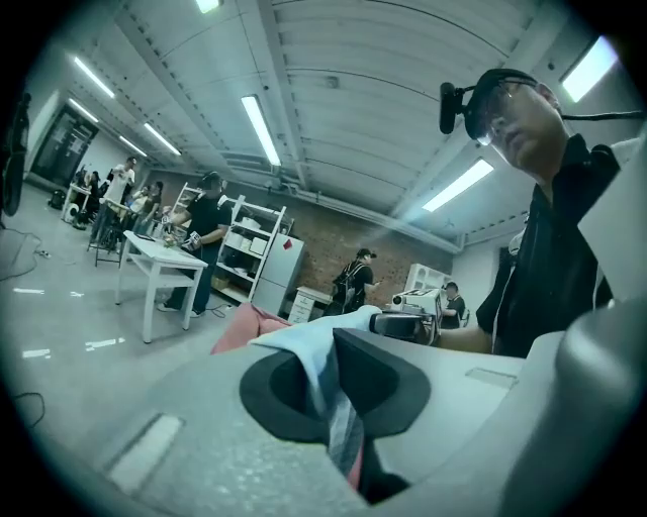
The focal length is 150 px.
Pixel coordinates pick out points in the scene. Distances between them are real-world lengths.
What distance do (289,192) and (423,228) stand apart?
3063 millimetres

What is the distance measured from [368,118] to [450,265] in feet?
11.625

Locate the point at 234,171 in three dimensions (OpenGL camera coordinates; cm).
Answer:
(-212.8, 191.5, -297.5)

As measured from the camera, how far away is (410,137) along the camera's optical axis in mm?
1389

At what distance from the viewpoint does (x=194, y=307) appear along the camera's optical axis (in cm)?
148.1

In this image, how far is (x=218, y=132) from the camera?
2113 mm

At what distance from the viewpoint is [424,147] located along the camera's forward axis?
144.0 centimetres

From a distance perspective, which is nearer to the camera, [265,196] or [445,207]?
[445,207]

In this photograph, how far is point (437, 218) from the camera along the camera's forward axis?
8.751 ft

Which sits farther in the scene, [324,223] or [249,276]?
[324,223]

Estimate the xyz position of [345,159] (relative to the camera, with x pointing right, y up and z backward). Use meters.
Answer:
(0.307, 1.492, -2.170)

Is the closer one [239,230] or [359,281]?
[359,281]

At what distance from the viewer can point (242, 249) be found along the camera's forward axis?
8.461ft

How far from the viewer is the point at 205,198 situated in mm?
1363

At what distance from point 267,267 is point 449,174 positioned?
3.149 meters

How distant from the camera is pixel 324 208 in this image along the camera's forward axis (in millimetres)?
3302

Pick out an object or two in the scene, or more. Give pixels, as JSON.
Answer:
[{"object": "cloth", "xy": [329, 390]}]

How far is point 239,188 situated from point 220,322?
320.2cm
